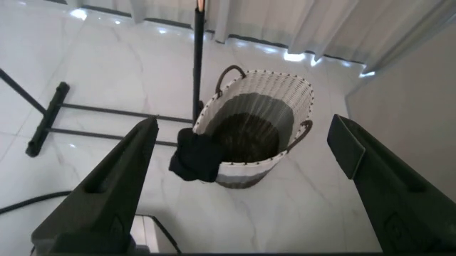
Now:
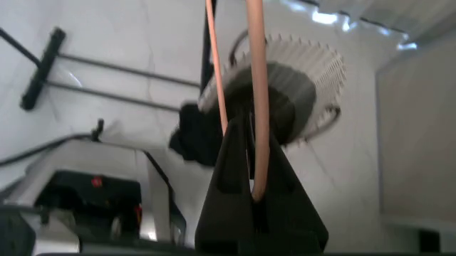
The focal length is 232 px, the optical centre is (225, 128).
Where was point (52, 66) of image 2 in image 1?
[56, 115]
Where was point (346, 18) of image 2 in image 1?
[312, 55]
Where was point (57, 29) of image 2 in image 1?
[62, 84]
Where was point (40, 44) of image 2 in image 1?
[46, 97]
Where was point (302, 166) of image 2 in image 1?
[293, 186]
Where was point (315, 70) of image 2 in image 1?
[290, 96]
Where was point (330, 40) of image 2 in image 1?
[300, 73]
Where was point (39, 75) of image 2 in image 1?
[45, 124]
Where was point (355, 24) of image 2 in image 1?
[321, 60]
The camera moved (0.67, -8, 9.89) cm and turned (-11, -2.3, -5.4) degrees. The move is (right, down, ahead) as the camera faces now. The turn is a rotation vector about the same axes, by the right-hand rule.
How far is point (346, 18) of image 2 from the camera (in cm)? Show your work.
Same point in image 1: (312, 55)
Lens distortion: small
With the camera's turn undone = (312, 55) rotated by (11, 2.3, 5.4) degrees = (340, 11)
Shift in y = 11 - 18 = -7 px, too small to triangulate
Depth by eye ≈ 132.1 cm
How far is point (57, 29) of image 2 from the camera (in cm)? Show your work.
Same point in image 1: (62, 84)
Lens distortion: small
With the camera's turn undone = (62, 84) rotated by (11, 2.3, 5.4) degrees = (73, 22)
Shift in x = 73 - 57 = 16 px
Pixels from centre = 73 - 225 = -152 px
Depth = (focal length × move right - pixels from centre × move ahead) / shift = (232 × 0.67 - (-152) × 9.89) / 16 = (155.44 - (-1503.28)) / 16 = 1658.72 / 16 = 103.7 cm
